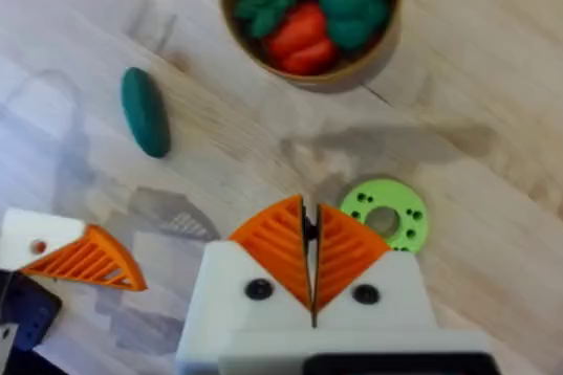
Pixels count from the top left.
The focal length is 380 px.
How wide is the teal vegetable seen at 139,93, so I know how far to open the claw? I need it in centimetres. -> 3.7 cm.
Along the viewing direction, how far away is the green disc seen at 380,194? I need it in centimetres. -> 37.9 cm.
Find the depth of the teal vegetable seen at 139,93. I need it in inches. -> 14.5 in.
